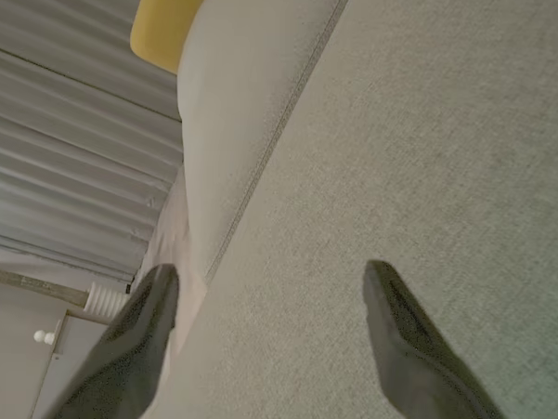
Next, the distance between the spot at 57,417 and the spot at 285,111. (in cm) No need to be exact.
~55 cm
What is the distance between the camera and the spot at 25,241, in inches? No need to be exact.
Maybe 152 in.
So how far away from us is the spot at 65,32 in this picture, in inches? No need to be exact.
I'd say 131 in.
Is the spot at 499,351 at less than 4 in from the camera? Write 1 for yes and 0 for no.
0
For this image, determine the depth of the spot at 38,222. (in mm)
It's about 3823 mm away.
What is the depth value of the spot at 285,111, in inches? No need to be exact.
Maybe 23 in.
